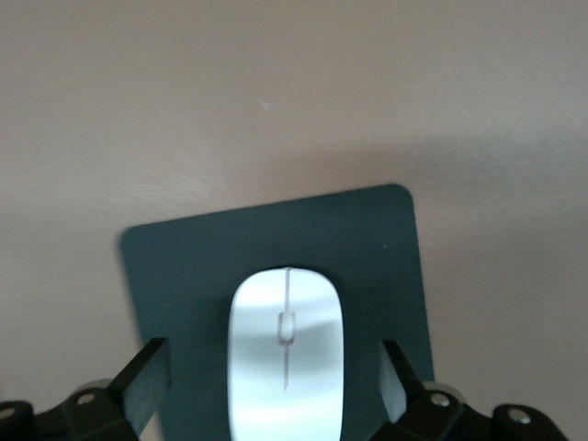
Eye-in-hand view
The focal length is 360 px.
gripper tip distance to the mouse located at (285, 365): 10 millimetres
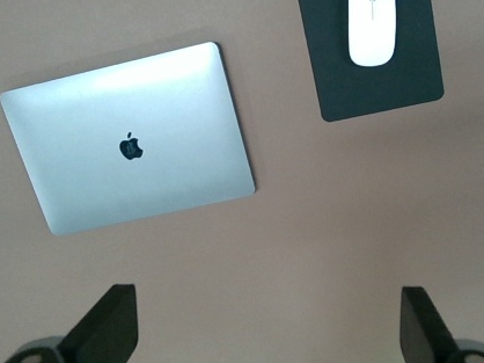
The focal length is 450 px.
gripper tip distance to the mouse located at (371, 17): 445 millimetres
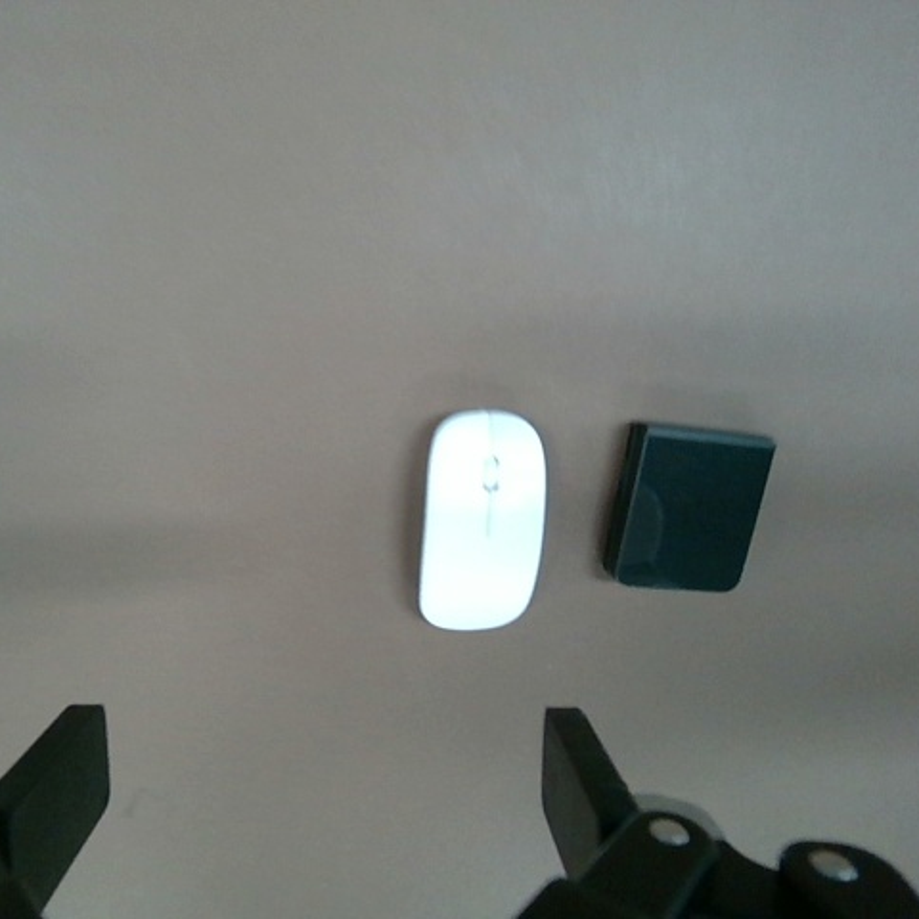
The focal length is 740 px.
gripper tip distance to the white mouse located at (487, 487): 194 millimetres
